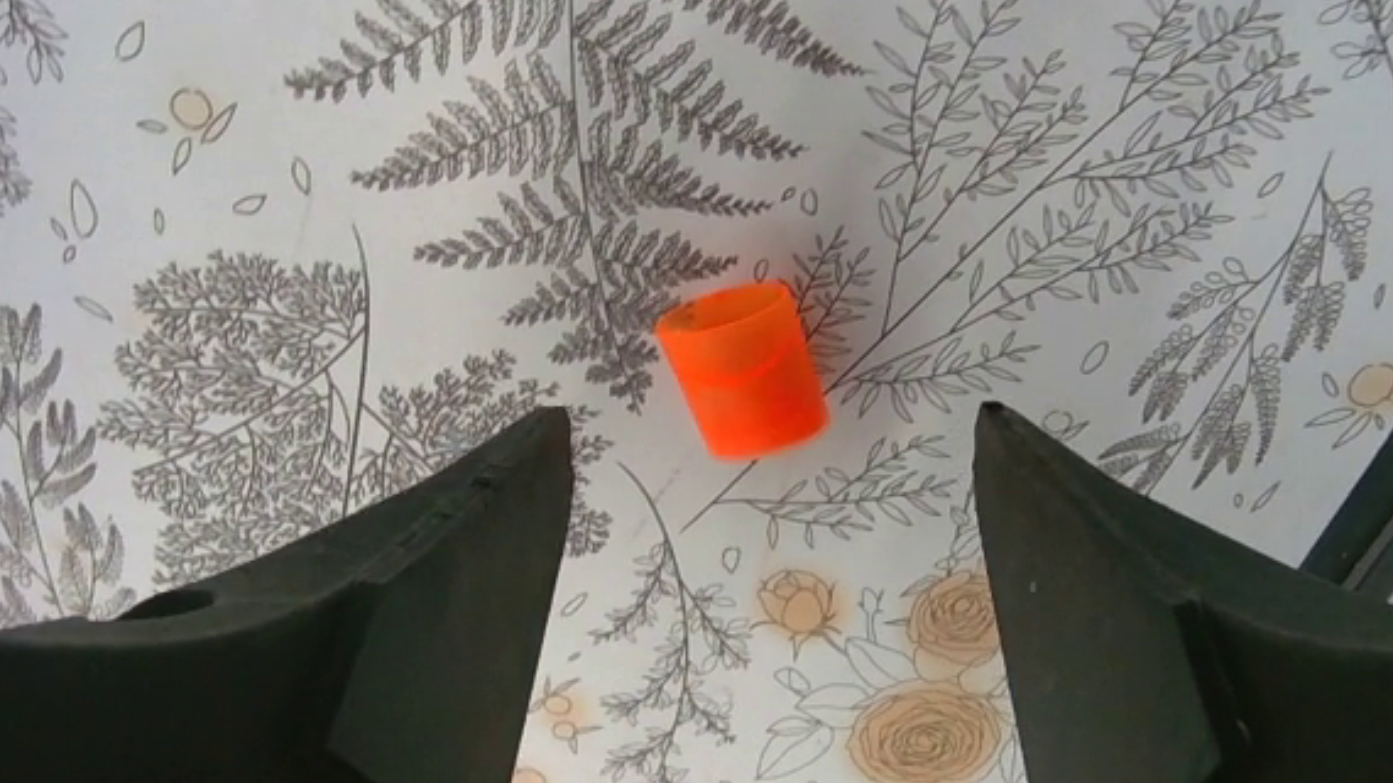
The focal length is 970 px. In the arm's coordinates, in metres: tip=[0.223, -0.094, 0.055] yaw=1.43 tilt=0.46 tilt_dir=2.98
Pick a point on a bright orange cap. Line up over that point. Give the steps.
Bright orange cap: pixel (735, 346)
Going straight down, the gripper lands at: (773, 347)
Offset right in the picture: about -0.007 m
Offset up in the picture: about 0.000 m
Picture right, in the arm's axes = (cos(yaw), sin(yaw)) = (cos(1.43), sin(1.43)) = (0.140, 0.990)
Picture up, in the arm's axes = (-sin(yaw), cos(yaw)) = (-0.990, 0.140)
Move = offset right * picture right + offset up * picture up = -0.007 * (0.140, 0.990) + 0.000 * (-0.990, 0.140) = (-0.001, -0.007) m
Target = tip + move = (0.223, -0.094) + (-0.001, -0.007) = (0.222, -0.101) m
Distance to move = sqrt((-0.001)^2 + (-0.007)^2) = 0.007 m
Lined up already (within 0.02 m)? 0.007 < 0.02, so yes
